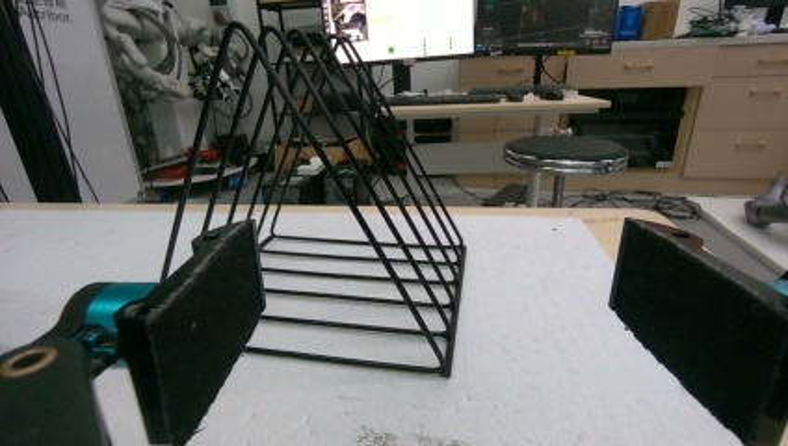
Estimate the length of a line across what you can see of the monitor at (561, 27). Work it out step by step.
Physical size ~ 53.3 cm
Opposite edges: (476, 27), (614, 27)
Size in pixels = 614 - 476 = 138 px
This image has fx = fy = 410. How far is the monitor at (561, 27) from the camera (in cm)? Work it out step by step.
Distance from the camera = focal length * physical size / size in pixels = 410 * 53.3 / 138 = 158.4 cm
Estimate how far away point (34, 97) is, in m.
1.18
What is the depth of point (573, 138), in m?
1.19
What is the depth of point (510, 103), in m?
1.48
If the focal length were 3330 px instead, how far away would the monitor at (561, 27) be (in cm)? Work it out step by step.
Distance from the camera = focal length * physical size / size in pixels = 3330 * 53.3 / 138 = 1286.2 cm
